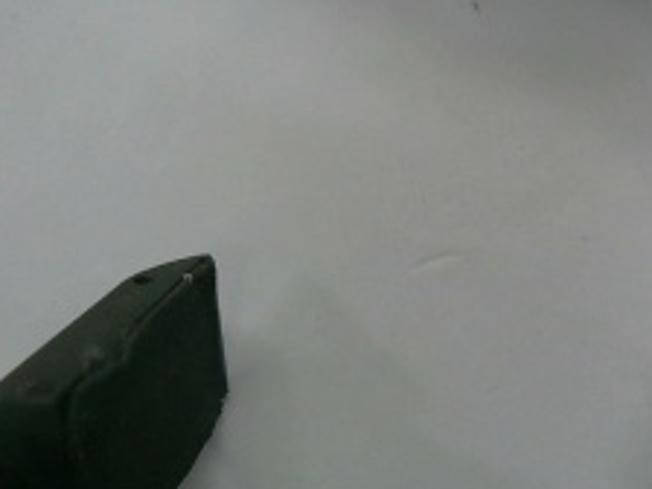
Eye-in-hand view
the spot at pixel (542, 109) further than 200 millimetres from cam no
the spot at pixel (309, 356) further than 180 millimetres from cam no
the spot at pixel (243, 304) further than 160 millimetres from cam no
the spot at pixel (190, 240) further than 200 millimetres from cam no
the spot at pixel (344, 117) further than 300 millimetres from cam no
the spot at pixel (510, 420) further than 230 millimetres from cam no
